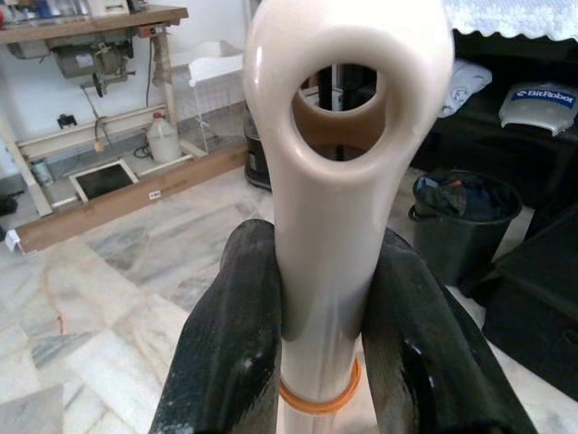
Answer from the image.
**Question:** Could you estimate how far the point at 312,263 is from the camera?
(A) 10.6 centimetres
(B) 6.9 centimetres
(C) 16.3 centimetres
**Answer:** B

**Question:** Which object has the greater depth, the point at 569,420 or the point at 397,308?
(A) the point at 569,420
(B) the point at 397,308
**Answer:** A

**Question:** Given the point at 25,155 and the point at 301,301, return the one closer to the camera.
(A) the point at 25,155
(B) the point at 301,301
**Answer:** B

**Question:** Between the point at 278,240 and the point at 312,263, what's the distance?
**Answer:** 0.8 centimetres

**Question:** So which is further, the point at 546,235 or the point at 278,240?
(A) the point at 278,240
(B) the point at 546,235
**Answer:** B

